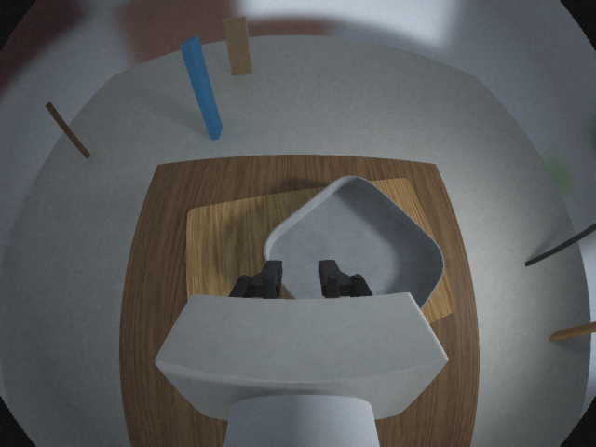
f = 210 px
Of the spot at (x=441, y=270) and the spot at (x=249, y=264), the fingers are closer to the spot at (x=249, y=264).
With the gripper as reference, the spot at (x=183, y=268) sits to the left.
The gap between the jaw tips and the tray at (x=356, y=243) is about 7.2 inches.
The TCP, moving up or down in the tool frame to center on the spot at (x=183, y=268), needs to go 3.5 inches down.
